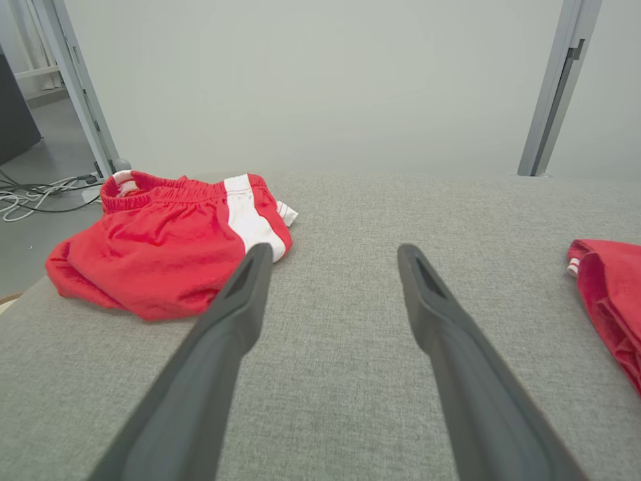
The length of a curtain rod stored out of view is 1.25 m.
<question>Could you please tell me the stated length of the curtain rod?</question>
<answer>The curtain rod's stated length is 1.25 m.</answer>
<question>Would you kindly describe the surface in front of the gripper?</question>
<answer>It is a flat surface with a grey, fabric-like texture.</answer>
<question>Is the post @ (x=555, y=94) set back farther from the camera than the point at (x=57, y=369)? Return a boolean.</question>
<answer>true</answer>
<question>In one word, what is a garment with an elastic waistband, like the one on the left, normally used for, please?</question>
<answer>Wearing</answer>
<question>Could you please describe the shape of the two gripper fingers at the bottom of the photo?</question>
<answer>They are long and narrow with rounded tips.</answer>
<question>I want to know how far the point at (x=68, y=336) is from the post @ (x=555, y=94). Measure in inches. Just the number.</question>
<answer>31.3</answer>
